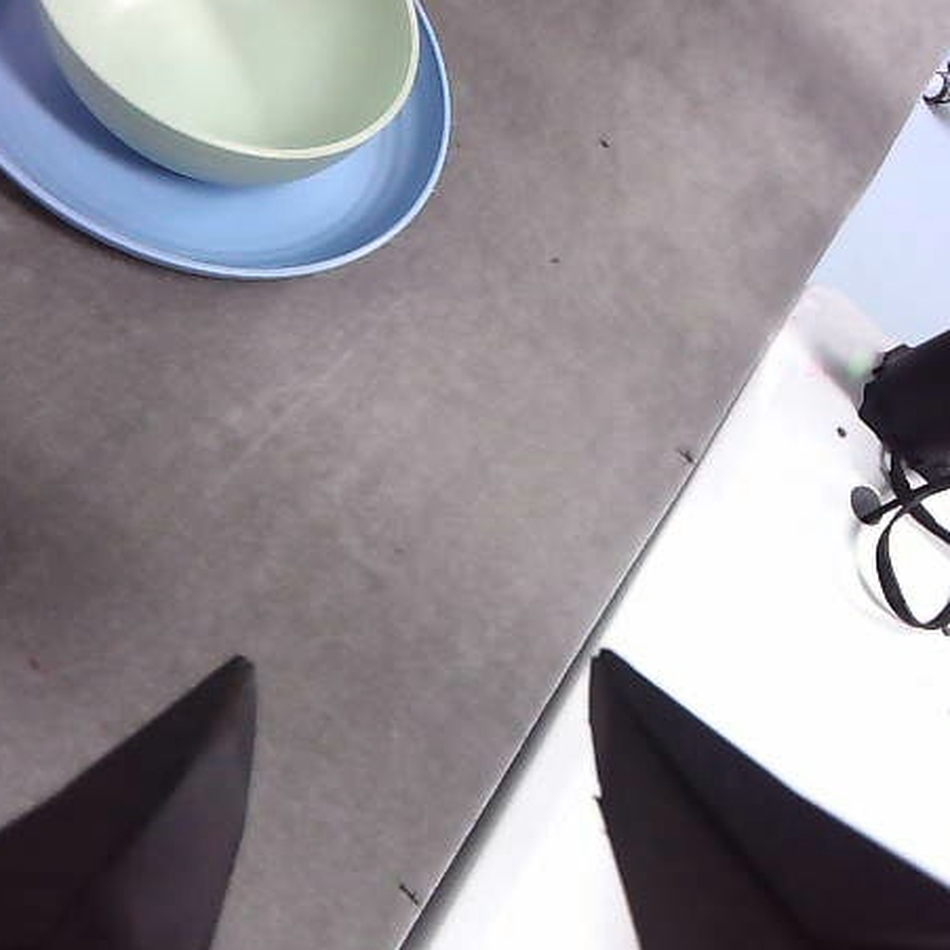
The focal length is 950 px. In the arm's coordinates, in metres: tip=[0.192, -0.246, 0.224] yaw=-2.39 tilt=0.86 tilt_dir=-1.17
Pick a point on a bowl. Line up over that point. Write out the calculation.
Bowl: pixel (226, 53)
Spot straight below the gripper: (184, 808)
Gap right in the picture: about -0.015 m, after correcting for the viewing angle (in raw pixels, the point is right of the landing spot)
Gap up in the picture: about 0.287 m
Picture right, in the arm's axes = (cos(yaw), sin(yaw)) = (cos(-2.39), sin(-2.39)) = (-0.731, -0.683)
Picture up, in the arm's axes = (-sin(yaw), cos(yaw)) = (0.683, -0.731)
Move = gap right * picture right + gap up * picture up = -0.015 * (-0.731, -0.683) + 0.287 * (0.683, -0.731) = (0.207, -0.200) m
Goal = tip + move = (0.192, -0.246) + (0.207, -0.200) = (0.399, -0.446) m
Distance to move = sqrt(0.207^2 + (-0.200)^2) = 0.288 m
Lined up before moving (within 0.02 m)? 0.288 >= 0.02, so no
